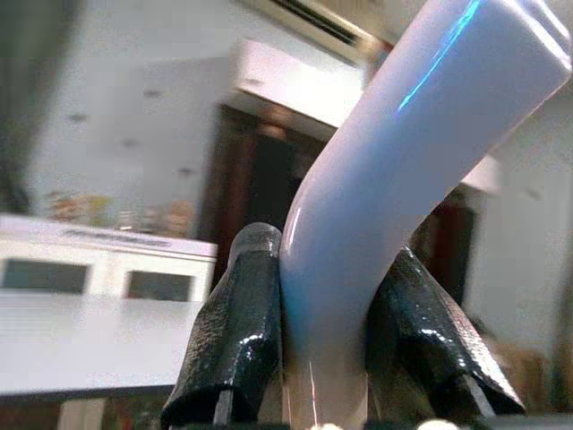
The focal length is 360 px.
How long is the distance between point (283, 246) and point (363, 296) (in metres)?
0.017

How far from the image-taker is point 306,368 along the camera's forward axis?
0.073 meters

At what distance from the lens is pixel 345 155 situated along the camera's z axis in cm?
6.2

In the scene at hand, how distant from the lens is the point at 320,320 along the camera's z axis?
68 mm

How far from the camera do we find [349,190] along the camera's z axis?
0.200 ft

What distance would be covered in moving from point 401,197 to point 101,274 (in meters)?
1.079

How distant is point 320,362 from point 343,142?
43 mm

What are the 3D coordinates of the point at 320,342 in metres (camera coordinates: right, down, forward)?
(0.007, 0.026, 0.070)

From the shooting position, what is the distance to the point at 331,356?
0.233ft

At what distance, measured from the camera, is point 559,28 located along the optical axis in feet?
0.232

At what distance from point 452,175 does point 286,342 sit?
0.044 metres

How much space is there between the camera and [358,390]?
0.076 metres

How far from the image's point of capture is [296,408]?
0.252ft

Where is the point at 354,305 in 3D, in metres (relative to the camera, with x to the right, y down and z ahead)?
(0.013, 0.017, 0.066)

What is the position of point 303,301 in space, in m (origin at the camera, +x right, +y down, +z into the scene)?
(0.003, 0.017, 0.067)

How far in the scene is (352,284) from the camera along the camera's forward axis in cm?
6.4
